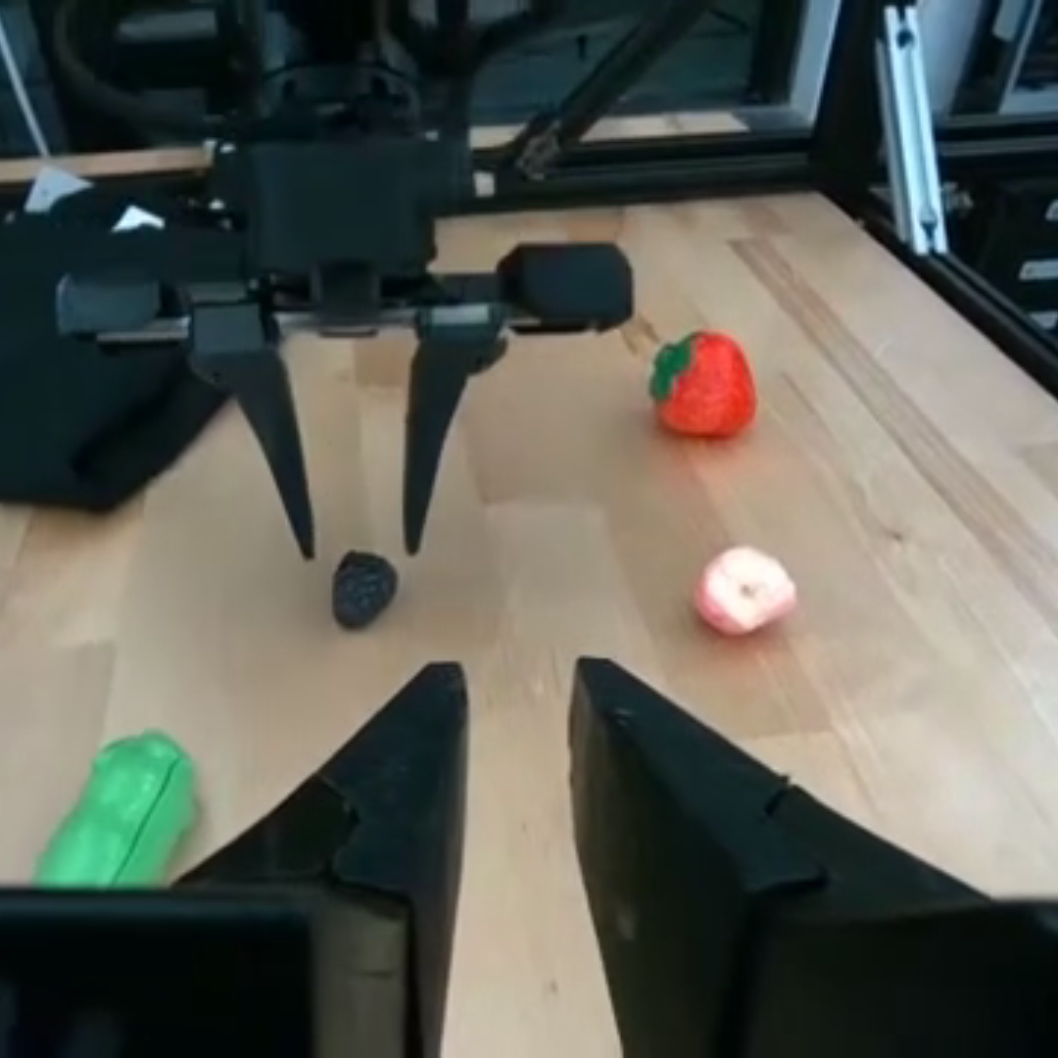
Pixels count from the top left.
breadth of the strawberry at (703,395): 4.4cm
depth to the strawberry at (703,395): 40.6cm
